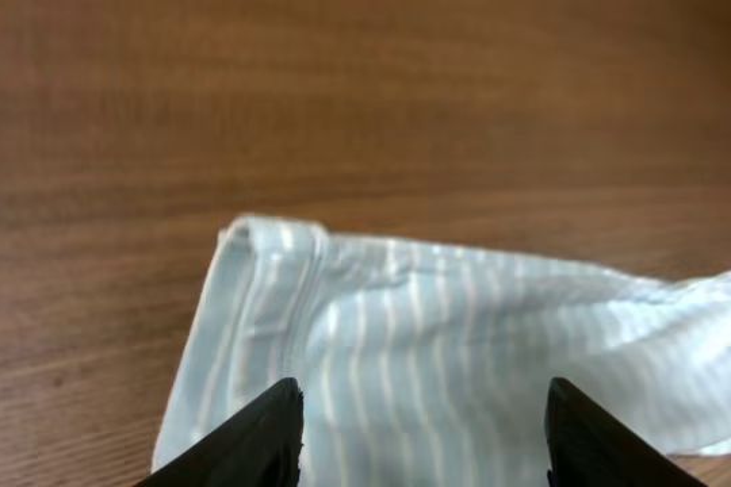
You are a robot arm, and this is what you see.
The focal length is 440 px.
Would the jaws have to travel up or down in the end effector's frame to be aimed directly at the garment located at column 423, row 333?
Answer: down
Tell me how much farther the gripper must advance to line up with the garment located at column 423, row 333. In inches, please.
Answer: about 2.7 inches
